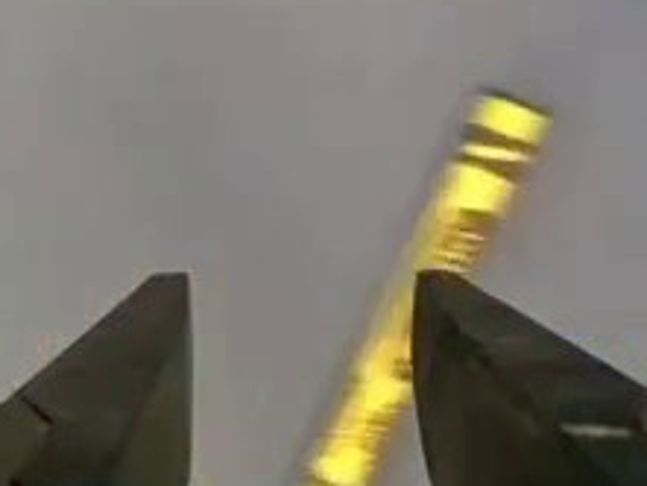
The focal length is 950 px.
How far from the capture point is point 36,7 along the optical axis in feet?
0.438

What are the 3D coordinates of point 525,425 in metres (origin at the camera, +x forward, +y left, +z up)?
(0.083, -0.016, -0.015)

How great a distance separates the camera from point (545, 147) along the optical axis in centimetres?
15.6

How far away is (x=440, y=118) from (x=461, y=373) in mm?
63

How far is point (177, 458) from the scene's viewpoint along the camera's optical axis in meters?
0.084

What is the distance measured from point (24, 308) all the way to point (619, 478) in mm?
101

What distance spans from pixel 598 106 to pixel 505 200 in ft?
0.069

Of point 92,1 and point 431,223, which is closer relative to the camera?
point 92,1

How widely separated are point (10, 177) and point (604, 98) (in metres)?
0.094

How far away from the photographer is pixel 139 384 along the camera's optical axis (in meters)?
0.074

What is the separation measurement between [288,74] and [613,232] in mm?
60

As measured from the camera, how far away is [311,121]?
0.147m

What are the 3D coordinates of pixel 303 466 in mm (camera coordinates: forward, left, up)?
(163, 4, -37)

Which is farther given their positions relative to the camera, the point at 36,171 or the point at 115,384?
the point at 36,171

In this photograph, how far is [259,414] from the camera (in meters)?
0.158

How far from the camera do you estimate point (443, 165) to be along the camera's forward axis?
0.153m

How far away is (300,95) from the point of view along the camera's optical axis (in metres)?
0.145

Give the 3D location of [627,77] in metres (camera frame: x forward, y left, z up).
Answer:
(0.156, -0.048, 0.027)

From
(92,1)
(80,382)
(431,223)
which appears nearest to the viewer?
(80,382)

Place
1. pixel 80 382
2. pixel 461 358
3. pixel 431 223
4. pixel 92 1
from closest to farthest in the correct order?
pixel 80 382
pixel 461 358
pixel 92 1
pixel 431 223

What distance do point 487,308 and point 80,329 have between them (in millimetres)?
76

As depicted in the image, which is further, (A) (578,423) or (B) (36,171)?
(B) (36,171)

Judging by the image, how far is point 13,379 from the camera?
14.8 cm
